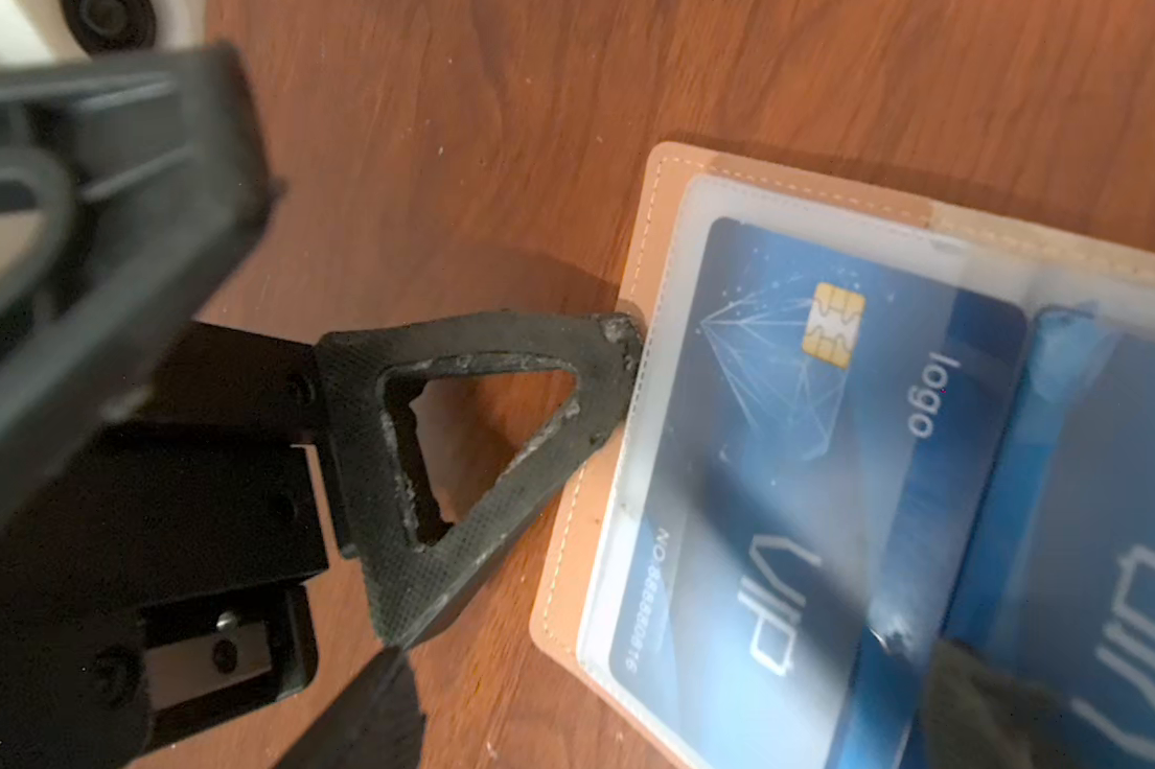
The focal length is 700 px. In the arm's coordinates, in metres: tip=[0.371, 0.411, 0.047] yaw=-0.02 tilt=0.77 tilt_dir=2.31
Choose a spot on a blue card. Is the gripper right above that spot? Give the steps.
Blue card: pixel (848, 370)
Where the gripper would land: (779, 617)
Offset right in the picture ~ 0.012 m
Offset up in the picture ~ 0.039 m
Picture right, in the arm's axes = (cos(yaw), sin(yaw)) = (cos(-0.02), sin(-0.02)) = (1.000, -0.020)
Picture up, in the arm's axes = (-sin(yaw), cos(yaw)) = (0.020, 1.000)
Move = offset right * picture right + offset up * picture up = 0.012 * (1.000, -0.020) + 0.039 * (0.020, 1.000) = (0.013, 0.039) m
Target = tip + move = (0.371, 0.411) + (0.013, 0.039) = (0.384, 0.450) m
Length of the move = sqrt(0.013**2 + 0.039**2) = 0.041 m
Lined up (within 0.02 m)? 0.041 >= 0.02, so no
